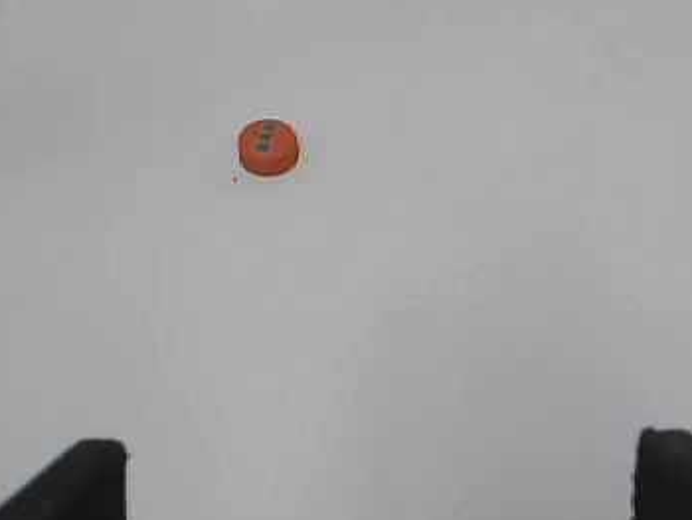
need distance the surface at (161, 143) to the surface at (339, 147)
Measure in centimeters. 9.0 centimeters.
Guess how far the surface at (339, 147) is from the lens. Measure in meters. 0.498 meters.
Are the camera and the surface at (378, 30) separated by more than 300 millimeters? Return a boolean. True
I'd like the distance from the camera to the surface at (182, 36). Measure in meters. 0.553 meters.
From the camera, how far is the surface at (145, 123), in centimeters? 51.1 centimeters.
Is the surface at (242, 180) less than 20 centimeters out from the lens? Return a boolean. False
